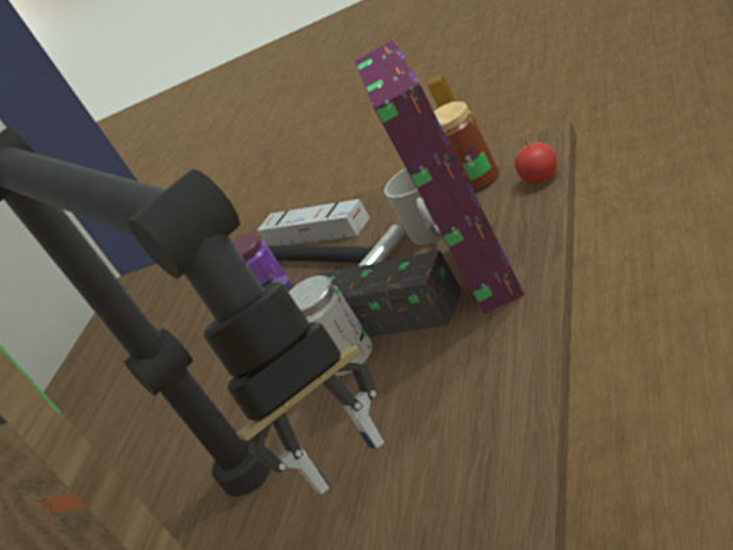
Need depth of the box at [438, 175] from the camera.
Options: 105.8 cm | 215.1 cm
105.8 cm
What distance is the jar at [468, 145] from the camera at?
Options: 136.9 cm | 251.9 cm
136.9 cm
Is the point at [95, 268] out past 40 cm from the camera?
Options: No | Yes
Yes
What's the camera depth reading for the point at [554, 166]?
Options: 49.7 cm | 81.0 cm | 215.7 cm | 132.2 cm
132.2 cm
